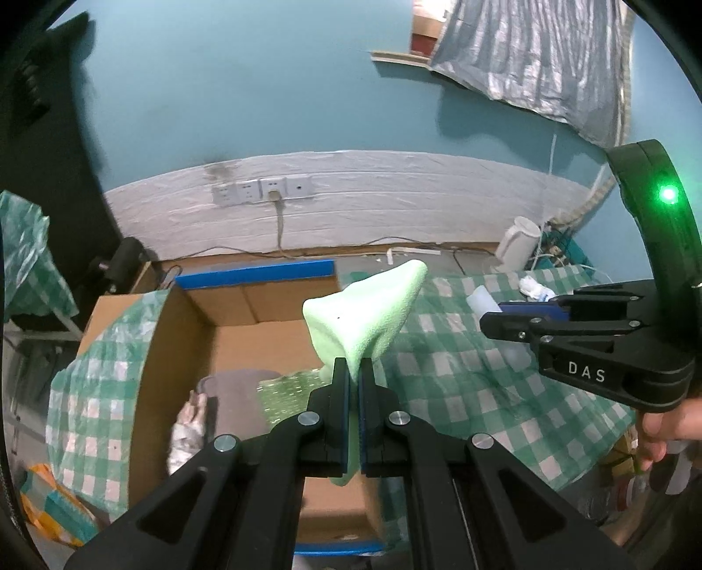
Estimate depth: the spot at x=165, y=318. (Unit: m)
0.277
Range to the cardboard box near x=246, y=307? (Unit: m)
0.367
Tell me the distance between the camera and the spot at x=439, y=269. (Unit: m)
1.018
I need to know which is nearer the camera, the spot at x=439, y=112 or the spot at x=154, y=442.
spot at x=154, y=442
